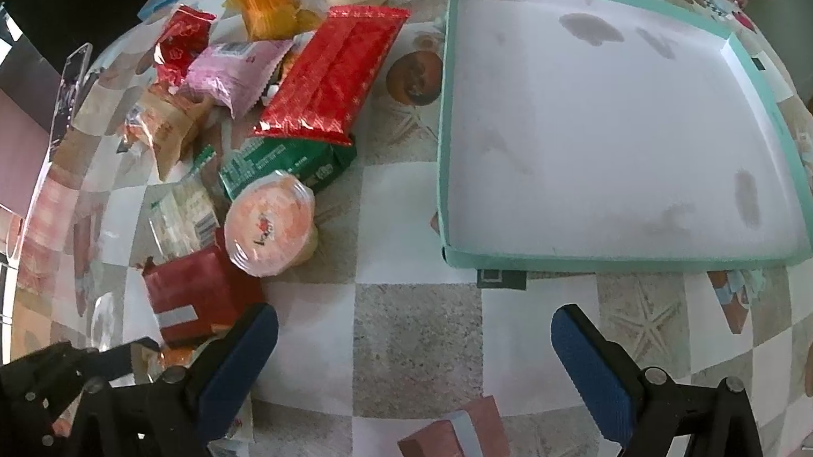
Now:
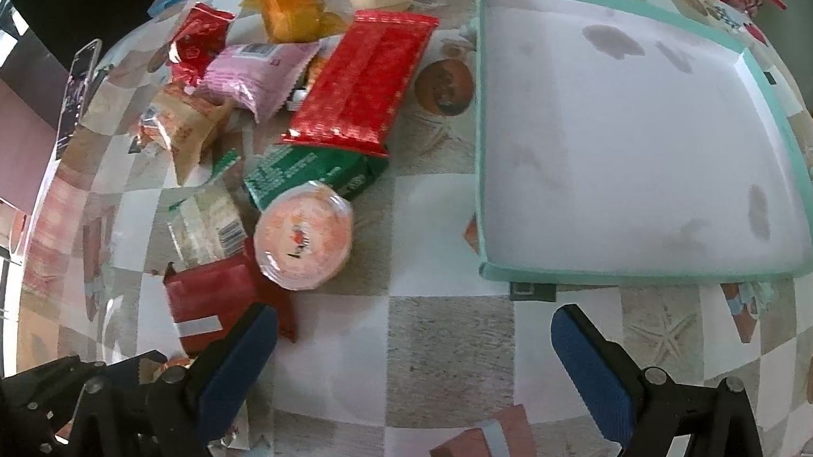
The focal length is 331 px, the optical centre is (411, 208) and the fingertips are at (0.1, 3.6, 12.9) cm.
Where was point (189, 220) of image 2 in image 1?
[167, 214]
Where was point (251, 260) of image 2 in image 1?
[221, 250]
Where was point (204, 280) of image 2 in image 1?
[178, 271]
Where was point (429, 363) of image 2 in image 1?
[395, 352]
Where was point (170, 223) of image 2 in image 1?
[151, 218]
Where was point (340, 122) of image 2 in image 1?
[307, 113]
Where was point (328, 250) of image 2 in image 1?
[290, 237]
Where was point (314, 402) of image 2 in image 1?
[284, 390]
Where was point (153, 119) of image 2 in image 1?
[137, 118]
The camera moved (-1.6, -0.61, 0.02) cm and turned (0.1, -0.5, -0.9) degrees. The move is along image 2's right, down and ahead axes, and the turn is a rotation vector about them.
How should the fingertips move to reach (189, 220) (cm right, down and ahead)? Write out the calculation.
Same point in image 1: (167, 214)
Lens distortion: too large to triangulate
Estimated depth ≈ 16.6 cm
Right of the camera ≈ -13.3 cm
Down from the camera ≈ 0.7 cm
Offset = (right, down, depth) - fingertips = (-13.3, 0.7, 16.6) - (0.1, 3.6, 12.9) = (-13.4, -2.9, 3.7) cm
Between the fingers? no
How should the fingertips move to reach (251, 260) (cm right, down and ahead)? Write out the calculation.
Same point in image 1: (221, 250)
Lens distortion: too large to triangulate
Estimated depth ≈ 13.8 cm
Right of the camera ≈ -7.4 cm
Down from the camera ≈ 2.4 cm
Offset = (right, down, depth) - fingertips = (-7.4, 2.4, 13.8) - (0.1, 3.6, 12.9) = (-7.5, -1.2, 0.9) cm
Between the fingers? no
